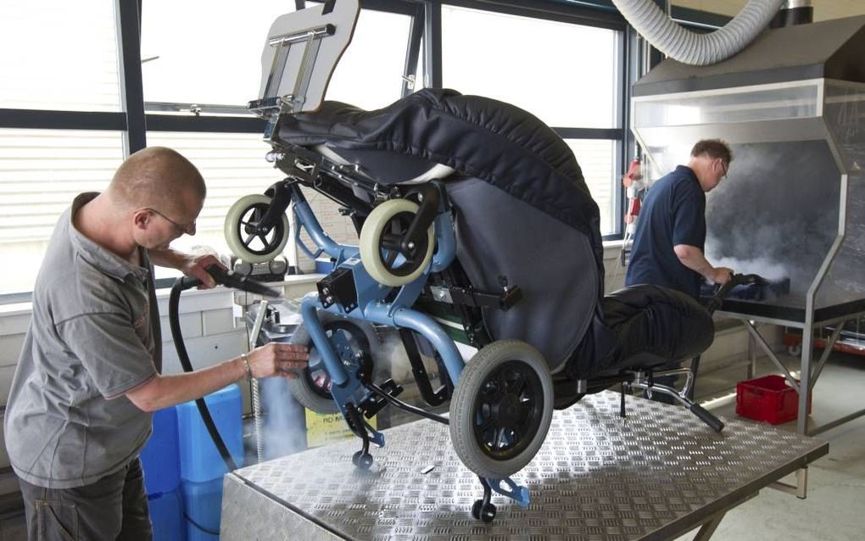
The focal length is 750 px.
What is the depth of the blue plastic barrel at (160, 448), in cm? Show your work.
Edge pixels: (157, 411), (162, 494)
Physical size ≈ 34.4 cm
Size in the image = √((162 - 157)² + (494 - 411)²) = 83 px
Distance from the camera = focal length × physical size / size in the image = 750 × 34.4 / 83 = 310.8 cm
